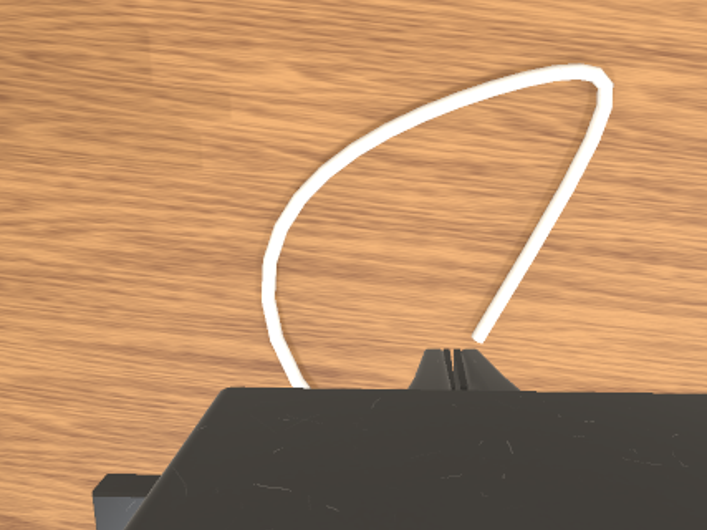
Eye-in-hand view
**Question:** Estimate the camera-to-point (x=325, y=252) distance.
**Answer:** Maybe 28.7 cm.

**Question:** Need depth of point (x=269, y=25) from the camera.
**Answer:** The camera is 26.3 cm from point (x=269, y=25).

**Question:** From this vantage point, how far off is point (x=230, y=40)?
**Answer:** Maybe 26.6 cm.

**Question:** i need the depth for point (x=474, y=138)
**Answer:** About 26.6 cm.

